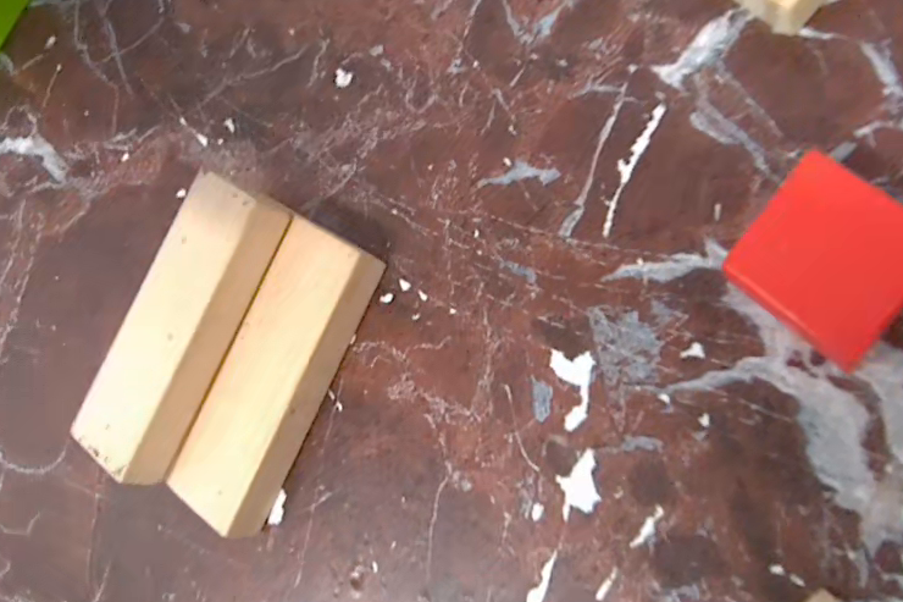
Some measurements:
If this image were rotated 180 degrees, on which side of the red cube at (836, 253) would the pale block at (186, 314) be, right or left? Right.
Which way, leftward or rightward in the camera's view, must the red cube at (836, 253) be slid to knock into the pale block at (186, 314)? Leftward.
